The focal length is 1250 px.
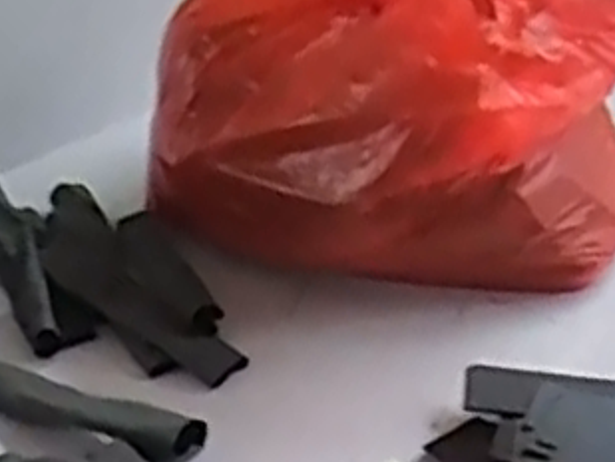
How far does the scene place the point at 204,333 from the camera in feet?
2.772

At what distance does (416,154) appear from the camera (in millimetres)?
778

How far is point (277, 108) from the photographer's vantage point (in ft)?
2.708

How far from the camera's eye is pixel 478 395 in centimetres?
77.2

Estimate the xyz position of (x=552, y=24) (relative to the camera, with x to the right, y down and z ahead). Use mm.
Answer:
(168, -141, 855)

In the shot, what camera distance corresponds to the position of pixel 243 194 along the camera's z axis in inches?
33.57

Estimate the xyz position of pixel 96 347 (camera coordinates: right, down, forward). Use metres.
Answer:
(-0.146, 0.081, 0.868)

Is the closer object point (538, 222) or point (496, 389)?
point (496, 389)

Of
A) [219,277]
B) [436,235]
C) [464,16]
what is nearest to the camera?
[464,16]

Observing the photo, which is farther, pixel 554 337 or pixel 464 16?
pixel 554 337

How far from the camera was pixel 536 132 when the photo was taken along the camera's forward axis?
836 mm

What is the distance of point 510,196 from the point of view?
2.785ft

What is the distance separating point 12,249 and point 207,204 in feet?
0.480

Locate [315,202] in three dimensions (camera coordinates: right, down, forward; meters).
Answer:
(0.005, -0.019, 0.812)

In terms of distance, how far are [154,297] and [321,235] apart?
13.4 cm

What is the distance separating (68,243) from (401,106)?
31.1cm

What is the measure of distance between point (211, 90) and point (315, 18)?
3.68 inches

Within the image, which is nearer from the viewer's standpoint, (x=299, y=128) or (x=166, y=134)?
(x=299, y=128)

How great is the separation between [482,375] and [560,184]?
0.565ft

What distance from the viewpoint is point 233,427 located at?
0.822 m

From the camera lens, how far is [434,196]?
802 mm

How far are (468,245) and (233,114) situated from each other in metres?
0.184

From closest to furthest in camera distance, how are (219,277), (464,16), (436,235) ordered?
1. (464,16)
2. (436,235)
3. (219,277)
